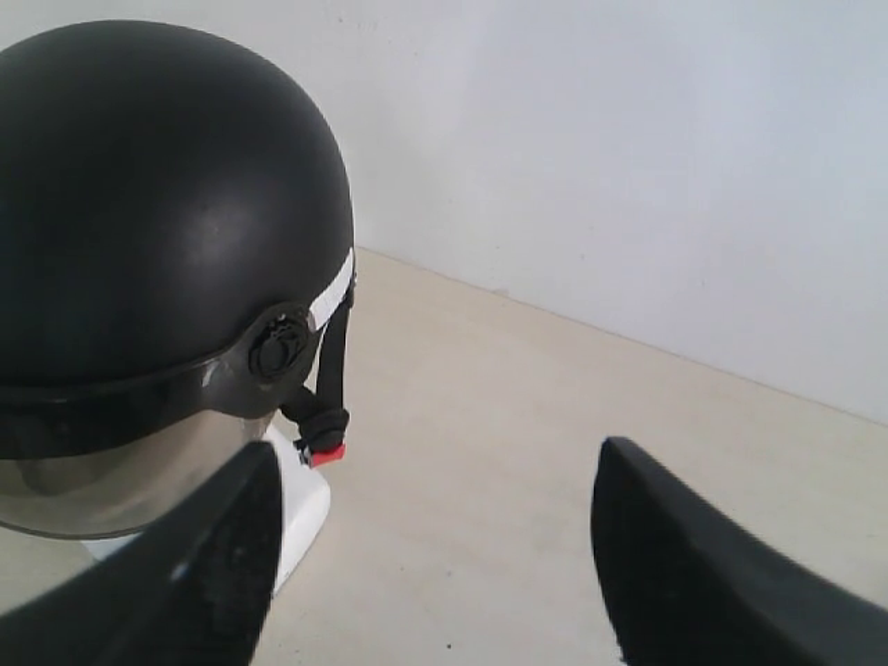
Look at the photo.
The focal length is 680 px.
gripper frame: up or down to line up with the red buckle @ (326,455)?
Down.

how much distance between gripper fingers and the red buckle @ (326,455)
34.6 centimeters.

